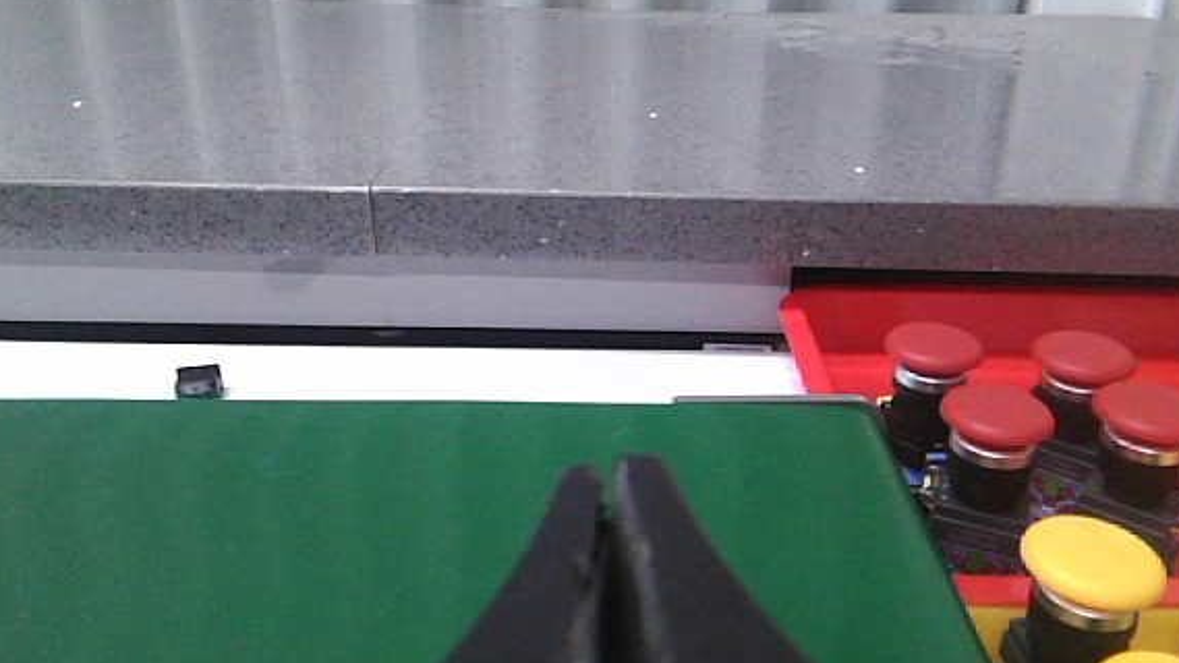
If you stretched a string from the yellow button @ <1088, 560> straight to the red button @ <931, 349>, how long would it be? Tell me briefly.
Just about 12.7 cm.

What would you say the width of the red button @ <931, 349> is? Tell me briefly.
About 3.5 cm across.

